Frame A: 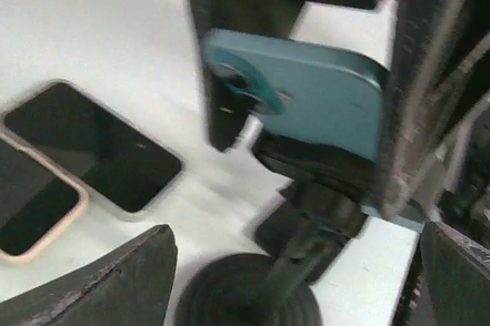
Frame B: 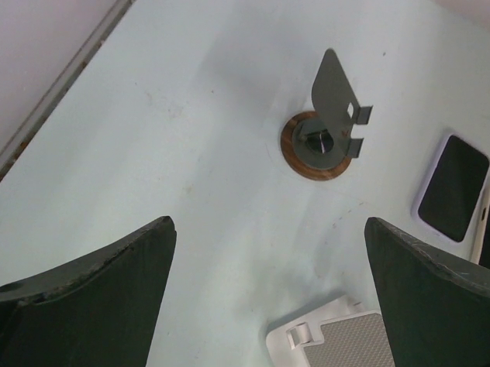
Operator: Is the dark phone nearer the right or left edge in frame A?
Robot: Left
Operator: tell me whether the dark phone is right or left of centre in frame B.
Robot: Right
